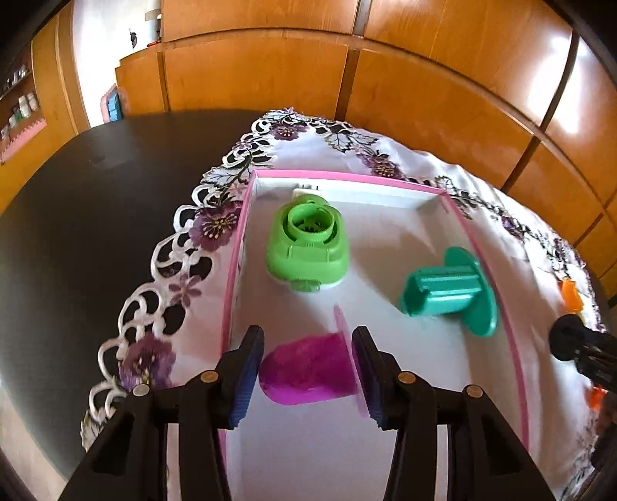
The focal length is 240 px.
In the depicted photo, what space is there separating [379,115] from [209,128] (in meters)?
0.283

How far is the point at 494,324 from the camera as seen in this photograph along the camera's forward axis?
0.390ft

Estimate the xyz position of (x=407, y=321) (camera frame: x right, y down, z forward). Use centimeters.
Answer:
(6.9, 3.6, 15.0)

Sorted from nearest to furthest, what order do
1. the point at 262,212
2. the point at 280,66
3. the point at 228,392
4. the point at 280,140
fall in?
the point at 228,392, the point at 262,212, the point at 280,140, the point at 280,66

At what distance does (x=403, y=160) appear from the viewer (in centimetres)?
28.3

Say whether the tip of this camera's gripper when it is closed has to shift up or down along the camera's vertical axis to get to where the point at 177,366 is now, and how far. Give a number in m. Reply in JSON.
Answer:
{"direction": "down", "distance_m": 0.025}

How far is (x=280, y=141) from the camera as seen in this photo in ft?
0.880

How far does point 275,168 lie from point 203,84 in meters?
0.326

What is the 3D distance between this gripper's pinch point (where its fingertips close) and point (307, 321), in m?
0.014

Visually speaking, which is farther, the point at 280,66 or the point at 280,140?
the point at 280,66

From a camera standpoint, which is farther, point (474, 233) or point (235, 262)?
point (474, 233)

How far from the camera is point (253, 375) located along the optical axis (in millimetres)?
93

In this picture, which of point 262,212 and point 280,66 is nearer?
point 262,212

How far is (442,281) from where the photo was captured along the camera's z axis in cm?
13.1

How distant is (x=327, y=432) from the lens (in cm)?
10.8

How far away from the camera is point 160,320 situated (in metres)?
0.135

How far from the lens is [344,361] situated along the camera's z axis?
9.8 centimetres

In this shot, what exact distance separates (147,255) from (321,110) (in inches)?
14.45

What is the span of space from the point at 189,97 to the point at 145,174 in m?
0.277

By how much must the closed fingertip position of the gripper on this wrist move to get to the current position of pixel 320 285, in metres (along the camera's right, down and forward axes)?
(0.008, -0.025, 0.007)

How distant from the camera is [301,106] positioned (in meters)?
0.354

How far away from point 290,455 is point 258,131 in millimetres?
347

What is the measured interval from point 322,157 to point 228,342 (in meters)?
0.226

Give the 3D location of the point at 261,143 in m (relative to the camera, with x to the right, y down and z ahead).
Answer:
(-0.057, -0.157, 0.262)

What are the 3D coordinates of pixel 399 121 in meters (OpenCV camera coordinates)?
(0.163, -0.259, 0.333)

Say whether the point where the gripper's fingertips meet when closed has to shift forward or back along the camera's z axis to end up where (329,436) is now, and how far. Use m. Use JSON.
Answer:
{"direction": "back", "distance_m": 0.023}

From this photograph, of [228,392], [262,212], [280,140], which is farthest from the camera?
[280,140]
